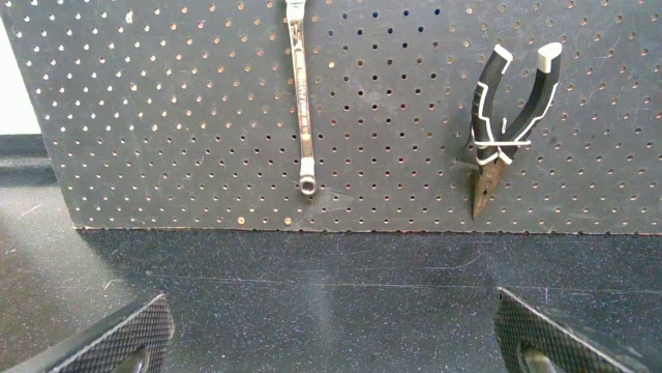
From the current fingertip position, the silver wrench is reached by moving 3.7 centimetres to the left, 3.1 centimetres up and 24.0 centimetres forward.
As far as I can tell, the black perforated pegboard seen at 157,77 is 32.2 centimetres from the camera.
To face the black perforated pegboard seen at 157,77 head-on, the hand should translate 17.7 centimetres to the left and 2.5 centimetres up.
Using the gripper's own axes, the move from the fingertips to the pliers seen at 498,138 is 14.7 centimetres to the right, 2.4 centimetres down and 23.8 centimetres forward.
